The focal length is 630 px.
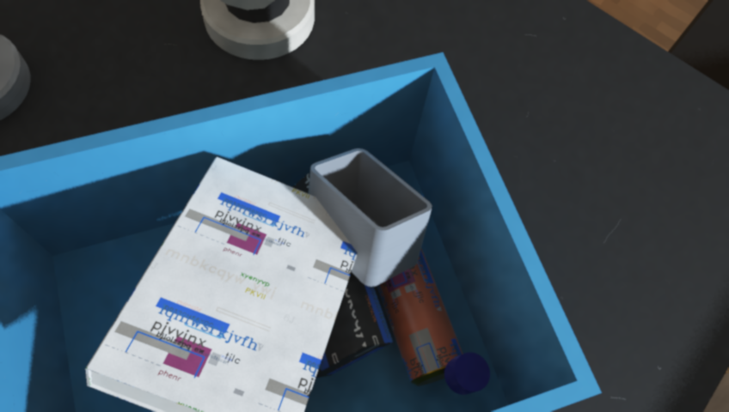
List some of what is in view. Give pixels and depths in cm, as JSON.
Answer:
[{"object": "bin", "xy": [378, 205], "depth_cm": 56.6}, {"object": "can", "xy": [419, 323], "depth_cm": 56.3}, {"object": "cylinder", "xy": [467, 373], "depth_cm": 52.7}, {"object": "book", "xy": [230, 303], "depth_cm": 45.2}]

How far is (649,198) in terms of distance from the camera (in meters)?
0.697

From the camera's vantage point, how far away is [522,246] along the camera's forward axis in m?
0.476

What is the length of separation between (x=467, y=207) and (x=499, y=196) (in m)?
0.065

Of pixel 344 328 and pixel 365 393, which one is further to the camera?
pixel 365 393

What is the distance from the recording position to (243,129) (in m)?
0.530

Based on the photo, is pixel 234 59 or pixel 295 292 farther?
pixel 234 59

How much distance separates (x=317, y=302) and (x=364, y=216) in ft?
0.246

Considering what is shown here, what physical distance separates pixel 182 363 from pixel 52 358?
0.198 metres

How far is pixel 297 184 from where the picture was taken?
0.590 m

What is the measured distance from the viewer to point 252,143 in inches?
21.84

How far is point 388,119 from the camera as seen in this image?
595 mm

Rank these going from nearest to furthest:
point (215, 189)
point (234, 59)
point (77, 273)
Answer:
point (215, 189)
point (77, 273)
point (234, 59)

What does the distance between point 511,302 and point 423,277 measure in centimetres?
9.6

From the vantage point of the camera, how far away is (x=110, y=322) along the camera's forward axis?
598 mm

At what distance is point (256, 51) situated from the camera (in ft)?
2.369

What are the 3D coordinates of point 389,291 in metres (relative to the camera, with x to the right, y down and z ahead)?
(0.023, 0.079, 0.583)

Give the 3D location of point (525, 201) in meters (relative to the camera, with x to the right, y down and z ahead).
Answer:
(0.175, -0.005, 0.686)
